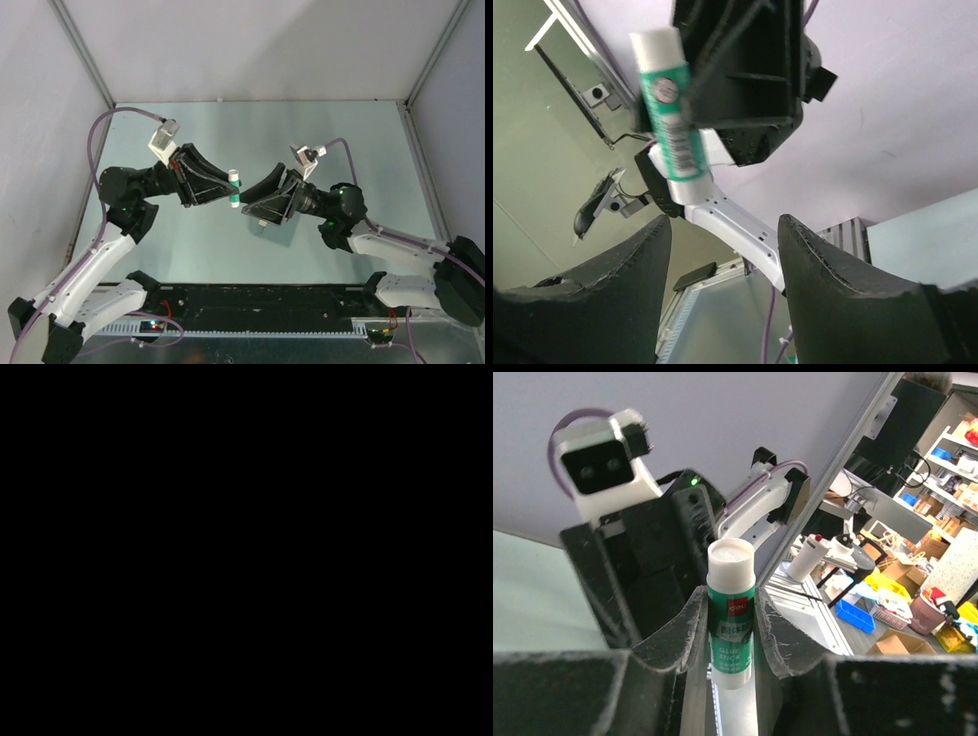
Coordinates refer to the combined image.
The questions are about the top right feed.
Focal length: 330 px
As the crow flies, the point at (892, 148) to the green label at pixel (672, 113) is 64.8 cm.
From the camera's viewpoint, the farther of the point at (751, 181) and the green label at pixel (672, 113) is the point at (751, 181).
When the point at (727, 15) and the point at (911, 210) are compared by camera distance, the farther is the point at (911, 210).
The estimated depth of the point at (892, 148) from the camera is 67.4 cm.
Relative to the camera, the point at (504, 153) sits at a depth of 116.0 cm.
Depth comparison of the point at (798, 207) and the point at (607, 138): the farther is the point at (798, 207).
